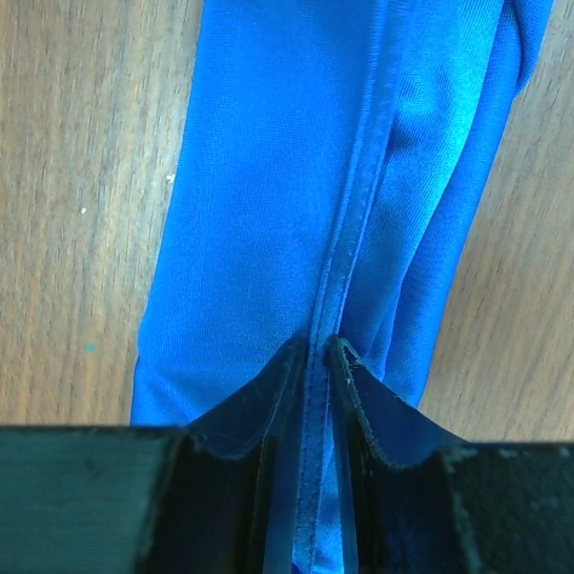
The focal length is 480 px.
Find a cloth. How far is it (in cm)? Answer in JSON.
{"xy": [348, 114], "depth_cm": 12.5}
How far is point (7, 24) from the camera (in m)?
0.133
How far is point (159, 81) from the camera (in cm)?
13.5
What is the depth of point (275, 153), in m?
0.129
